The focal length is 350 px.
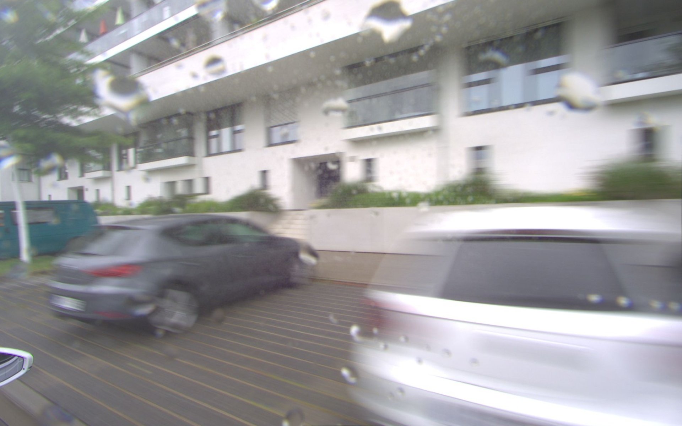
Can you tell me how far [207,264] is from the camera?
15.6 ft

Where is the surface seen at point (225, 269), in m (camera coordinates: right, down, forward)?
(-1.65, 0.69, 4.98)

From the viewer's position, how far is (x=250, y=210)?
13267 millimetres

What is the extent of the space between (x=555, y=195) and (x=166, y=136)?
1914 cm

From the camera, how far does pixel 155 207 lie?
632 inches

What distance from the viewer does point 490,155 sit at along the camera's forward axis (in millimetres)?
11005

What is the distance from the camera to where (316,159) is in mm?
16083

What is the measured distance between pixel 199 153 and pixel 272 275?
14.8 m

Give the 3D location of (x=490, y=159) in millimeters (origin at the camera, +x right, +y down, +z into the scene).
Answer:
(4680, -1821, 10998)

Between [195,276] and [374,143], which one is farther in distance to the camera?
[374,143]

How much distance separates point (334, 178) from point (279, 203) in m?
2.94

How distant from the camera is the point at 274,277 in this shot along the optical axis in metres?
5.95

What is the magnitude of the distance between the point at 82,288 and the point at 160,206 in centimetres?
1328

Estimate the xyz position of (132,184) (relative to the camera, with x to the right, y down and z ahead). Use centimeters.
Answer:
(-1326, -213, 2216)

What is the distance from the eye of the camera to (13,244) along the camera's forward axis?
1062 cm

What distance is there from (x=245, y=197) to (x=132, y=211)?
784cm

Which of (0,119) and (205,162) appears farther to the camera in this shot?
(205,162)

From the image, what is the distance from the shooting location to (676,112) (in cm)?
871

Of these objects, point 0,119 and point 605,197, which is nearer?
point 605,197

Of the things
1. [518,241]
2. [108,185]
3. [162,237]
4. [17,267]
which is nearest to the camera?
[518,241]

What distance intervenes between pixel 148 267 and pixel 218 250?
1039mm

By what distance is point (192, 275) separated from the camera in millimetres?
4498

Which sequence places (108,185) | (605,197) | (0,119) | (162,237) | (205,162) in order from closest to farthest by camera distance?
(162,237), (605,197), (0,119), (205,162), (108,185)
